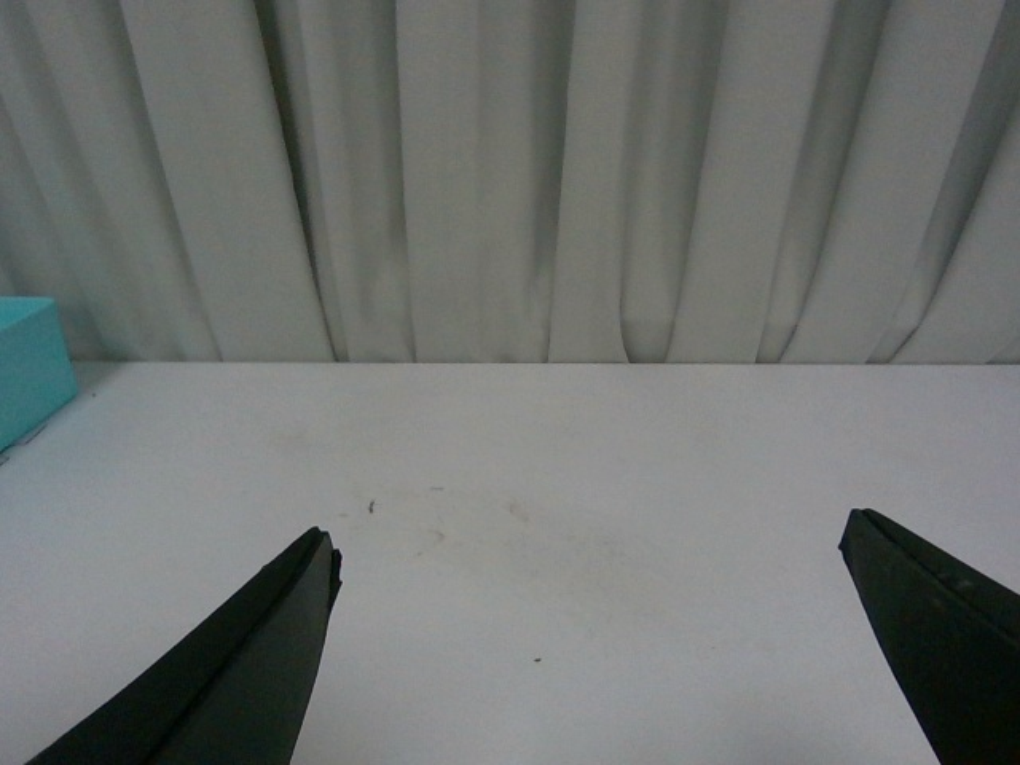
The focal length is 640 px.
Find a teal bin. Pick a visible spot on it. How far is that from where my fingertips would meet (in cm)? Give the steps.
Where the fingertips would meet: at (560, 532), depth ≈ 10.0 cm
Teal bin: at (37, 378), depth ≈ 57.3 cm
Forward = object depth - fingertip depth = 57.3 - 10.0 = 47.3 cm
Right of the fingertips ≈ -43.9 cm
Down from the fingertips ≈ -3.3 cm
Straight-line distance = sqrt(forward^2 + right^2 + down^2) = sqrt(47.3^2 + (-43.9)^2 + (-3.3)^2) = 64.6 cm
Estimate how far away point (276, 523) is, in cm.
47.3
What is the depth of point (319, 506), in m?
0.49
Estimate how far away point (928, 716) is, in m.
0.08
